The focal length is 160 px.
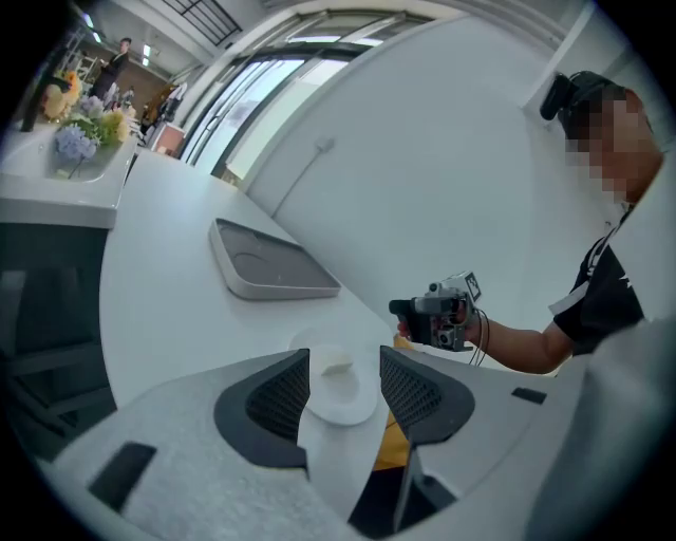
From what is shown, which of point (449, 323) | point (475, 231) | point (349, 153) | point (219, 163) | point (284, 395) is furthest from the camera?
point (219, 163)

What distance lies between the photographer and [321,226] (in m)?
0.765

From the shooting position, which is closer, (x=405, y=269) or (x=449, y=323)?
(x=449, y=323)

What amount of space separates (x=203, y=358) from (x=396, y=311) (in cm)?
28.3

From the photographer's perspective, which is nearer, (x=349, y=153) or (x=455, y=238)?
(x=455, y=238)

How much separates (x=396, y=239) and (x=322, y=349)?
58.6cm

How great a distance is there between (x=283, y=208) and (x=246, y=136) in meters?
1.345

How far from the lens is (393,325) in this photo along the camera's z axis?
688mm

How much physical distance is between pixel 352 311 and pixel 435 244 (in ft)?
1.590

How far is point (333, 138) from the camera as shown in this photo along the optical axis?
741 millimetres

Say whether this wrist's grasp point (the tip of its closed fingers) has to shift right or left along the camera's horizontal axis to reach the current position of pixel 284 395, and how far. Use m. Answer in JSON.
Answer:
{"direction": "left", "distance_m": 0.039}

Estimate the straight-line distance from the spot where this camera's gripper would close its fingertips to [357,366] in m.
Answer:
0.190

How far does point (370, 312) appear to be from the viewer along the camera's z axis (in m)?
0.563

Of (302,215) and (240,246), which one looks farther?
(302,215)

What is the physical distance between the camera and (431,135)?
1.999ft

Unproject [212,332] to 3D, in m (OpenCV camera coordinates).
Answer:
(-0.144, 0.071, 0.144)

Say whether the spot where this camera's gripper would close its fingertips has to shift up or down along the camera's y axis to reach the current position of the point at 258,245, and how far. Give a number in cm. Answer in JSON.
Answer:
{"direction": "up", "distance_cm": 10.9}

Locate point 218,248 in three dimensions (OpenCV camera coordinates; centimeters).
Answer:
(-21.8, -3.6, 24.0)

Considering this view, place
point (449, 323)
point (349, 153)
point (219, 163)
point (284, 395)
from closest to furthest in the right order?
1. point (284, 395)
2. point (449, 323)
3. point (349, 153)
4. point (219, 163)

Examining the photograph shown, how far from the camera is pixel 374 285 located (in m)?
0.709

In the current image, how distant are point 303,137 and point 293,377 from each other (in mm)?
1123

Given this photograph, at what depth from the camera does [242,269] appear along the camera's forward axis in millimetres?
242

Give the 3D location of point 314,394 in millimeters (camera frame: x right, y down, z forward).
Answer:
(-33, 151, 162)

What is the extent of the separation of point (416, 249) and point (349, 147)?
63.1 cm

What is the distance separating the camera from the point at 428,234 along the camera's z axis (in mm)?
648

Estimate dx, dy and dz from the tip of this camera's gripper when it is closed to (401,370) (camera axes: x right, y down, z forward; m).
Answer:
(0.028, 0.007, -0.028)

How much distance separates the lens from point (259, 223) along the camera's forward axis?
1.844 ft
